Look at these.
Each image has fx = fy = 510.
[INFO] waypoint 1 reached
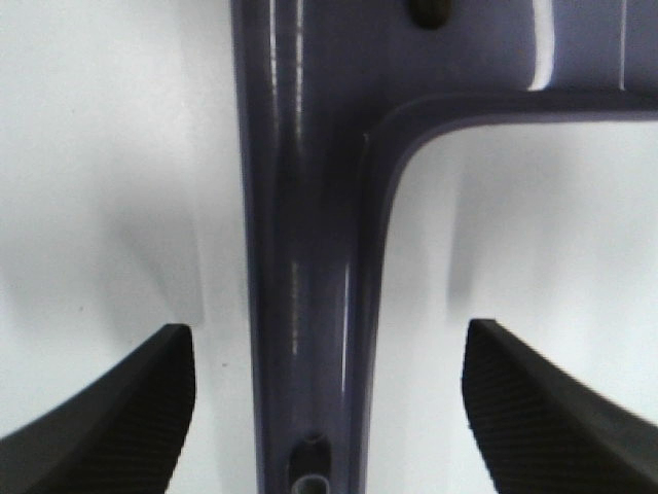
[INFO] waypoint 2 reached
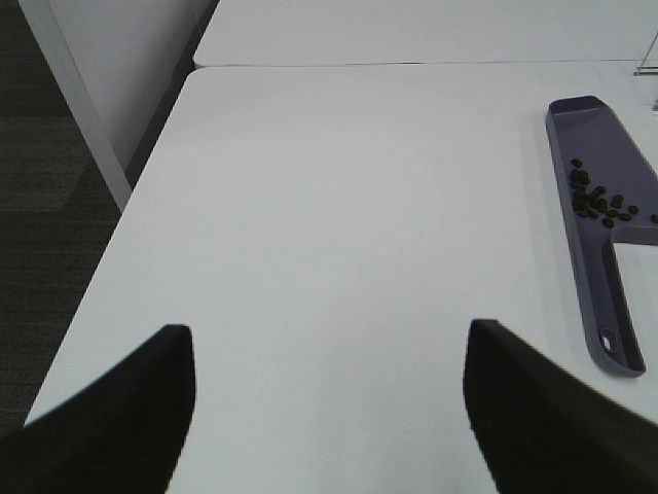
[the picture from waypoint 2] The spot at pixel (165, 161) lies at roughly 566 millimetres from the camera.
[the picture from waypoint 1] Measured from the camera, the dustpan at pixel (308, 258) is 132 millimetres away.
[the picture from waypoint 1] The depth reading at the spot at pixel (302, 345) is 141 millimetres.
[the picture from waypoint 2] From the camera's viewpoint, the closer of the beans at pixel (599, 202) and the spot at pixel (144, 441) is the spot at pixel (144, 441).
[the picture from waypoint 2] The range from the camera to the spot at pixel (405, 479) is 332 millimetres.
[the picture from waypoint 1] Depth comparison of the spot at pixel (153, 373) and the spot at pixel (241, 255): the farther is the spot at pixel (241, 255).
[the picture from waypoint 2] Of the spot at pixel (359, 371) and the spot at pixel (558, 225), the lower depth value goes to the spot at pixel (359, 371).
